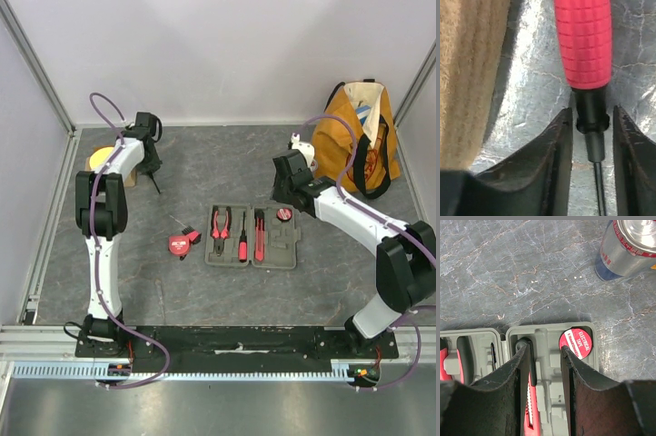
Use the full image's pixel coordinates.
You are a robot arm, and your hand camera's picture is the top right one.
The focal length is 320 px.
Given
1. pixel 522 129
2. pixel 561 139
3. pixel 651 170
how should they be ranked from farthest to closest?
pixel 522 129 → pixel 561 139 → pixel 651 170

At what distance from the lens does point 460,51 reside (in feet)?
0.35

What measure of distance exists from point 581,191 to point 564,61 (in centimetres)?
7.7

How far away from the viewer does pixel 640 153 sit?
0.09 m

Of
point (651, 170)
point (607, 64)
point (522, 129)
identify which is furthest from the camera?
point (522, 129)

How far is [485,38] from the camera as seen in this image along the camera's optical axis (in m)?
0.12

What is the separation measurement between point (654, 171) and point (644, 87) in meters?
0.08

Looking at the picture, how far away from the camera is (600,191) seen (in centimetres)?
17.2

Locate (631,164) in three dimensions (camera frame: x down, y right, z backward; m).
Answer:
(0.015, 0.022, -0.084)

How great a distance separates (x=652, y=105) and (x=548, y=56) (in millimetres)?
55

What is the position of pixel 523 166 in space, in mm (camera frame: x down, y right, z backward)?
(15, -6, -86)

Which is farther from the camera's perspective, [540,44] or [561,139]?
[540,44]

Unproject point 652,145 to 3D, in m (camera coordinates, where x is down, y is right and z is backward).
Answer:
(0.012, 0.032, -0.096)

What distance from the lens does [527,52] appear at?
14.8cm

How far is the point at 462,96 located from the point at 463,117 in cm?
1.1

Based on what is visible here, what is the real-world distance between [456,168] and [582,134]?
58 millimetres

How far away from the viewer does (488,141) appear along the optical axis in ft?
0.56

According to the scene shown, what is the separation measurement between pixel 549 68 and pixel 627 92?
1.53 inches

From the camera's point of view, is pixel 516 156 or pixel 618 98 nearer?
pixel 516 156

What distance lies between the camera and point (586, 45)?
12.6 cm

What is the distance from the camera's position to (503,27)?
0.14 m

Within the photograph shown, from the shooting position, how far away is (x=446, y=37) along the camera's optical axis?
0.10m

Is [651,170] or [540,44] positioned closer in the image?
[651,170]
